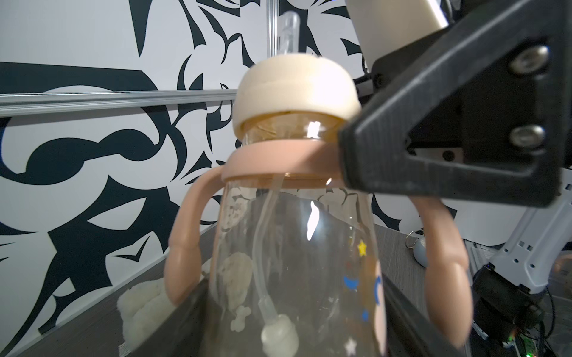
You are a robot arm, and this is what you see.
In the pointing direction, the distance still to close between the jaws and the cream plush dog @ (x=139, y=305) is 135 mm.
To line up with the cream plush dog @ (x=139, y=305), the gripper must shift left.
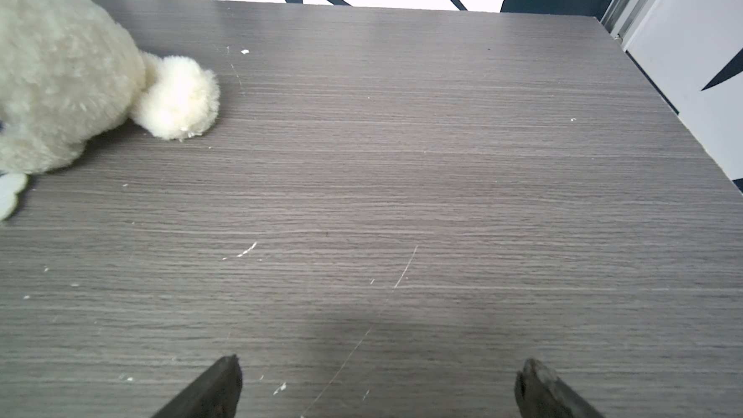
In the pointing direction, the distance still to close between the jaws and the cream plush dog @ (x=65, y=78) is 97 mm.
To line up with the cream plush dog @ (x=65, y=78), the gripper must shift left.
